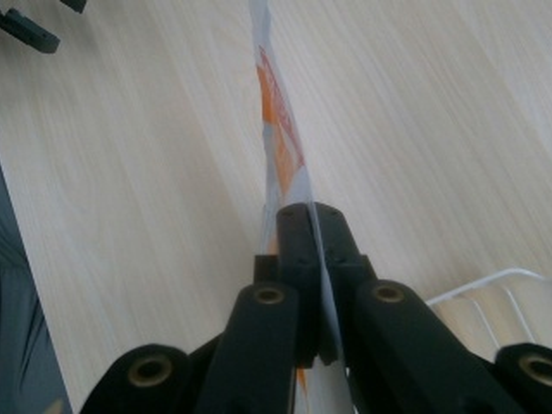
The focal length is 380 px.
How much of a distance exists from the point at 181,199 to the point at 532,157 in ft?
1.059

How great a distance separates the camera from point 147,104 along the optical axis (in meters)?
0.365

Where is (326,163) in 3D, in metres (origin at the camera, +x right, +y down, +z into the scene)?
(0.047, -0.041, 0.347)

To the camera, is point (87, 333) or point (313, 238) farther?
point (87, 333)

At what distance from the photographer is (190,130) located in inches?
14.08

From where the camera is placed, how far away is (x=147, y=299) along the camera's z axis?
32.4 centimetres

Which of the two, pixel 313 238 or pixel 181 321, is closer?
pixel 313 238

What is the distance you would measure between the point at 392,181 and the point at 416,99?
8.7 cm

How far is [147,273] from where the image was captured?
0.329 metres

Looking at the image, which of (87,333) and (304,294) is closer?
(304,294)

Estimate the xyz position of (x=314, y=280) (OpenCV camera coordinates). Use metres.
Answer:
(0.008, 0.016, 0.081)

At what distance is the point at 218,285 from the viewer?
1.066 feet

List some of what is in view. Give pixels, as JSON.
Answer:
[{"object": "pouch", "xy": [278, 137]}]

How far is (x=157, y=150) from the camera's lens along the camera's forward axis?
35.4cm

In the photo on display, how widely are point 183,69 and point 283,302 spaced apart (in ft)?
1.156

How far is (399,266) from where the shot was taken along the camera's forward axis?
1.067 ft

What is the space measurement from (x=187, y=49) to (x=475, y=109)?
0.942 feet

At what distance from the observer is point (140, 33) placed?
0.382m
